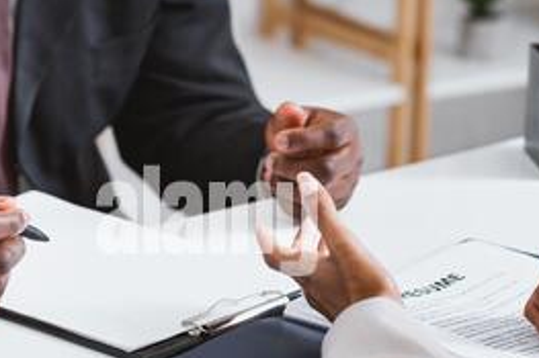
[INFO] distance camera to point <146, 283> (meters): 2.02
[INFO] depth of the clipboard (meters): 1.90
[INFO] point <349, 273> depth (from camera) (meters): 1.80
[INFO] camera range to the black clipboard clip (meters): 1.94
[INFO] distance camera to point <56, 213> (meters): 2.18
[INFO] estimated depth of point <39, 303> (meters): 1.96
